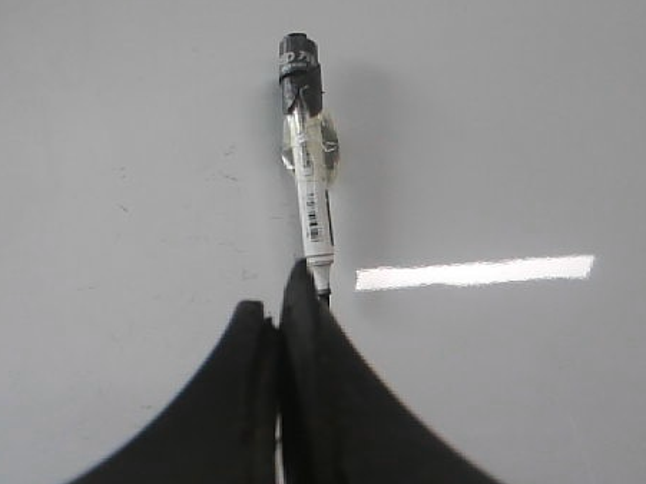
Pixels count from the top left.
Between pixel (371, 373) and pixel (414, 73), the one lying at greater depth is pixel (414, 73).
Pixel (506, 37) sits 366 millimetres from the camera.
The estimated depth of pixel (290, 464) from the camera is 99 millimetres.
